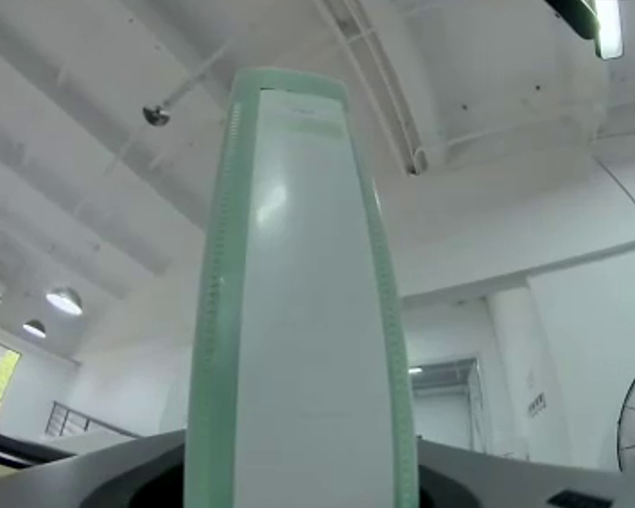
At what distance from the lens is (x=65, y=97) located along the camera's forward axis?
6.531ft

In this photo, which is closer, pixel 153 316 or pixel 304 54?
pixel 304 54

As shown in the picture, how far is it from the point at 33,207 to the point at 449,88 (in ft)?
17.332

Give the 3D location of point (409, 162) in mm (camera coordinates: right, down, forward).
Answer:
(841, -835, 2427)

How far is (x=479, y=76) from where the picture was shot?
1897 mm

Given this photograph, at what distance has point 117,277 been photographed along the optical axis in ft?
13.180

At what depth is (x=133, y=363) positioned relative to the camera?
3193mm

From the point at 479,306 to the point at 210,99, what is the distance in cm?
385.9

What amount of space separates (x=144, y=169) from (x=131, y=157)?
0.207 metres

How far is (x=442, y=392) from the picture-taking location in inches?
182.64

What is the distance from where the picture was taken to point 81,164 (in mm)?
2562

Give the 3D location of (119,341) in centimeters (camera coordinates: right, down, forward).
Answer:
(-316.0, 135.5, 347.6)

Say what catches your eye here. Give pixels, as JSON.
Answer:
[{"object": "pale green folder", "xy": [302, 354]}]

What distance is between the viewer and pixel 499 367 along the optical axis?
9.184 ft

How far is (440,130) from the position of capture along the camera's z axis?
220.0cm

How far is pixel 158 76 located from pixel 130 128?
72.9cm

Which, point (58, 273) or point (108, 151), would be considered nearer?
point (108, 151)
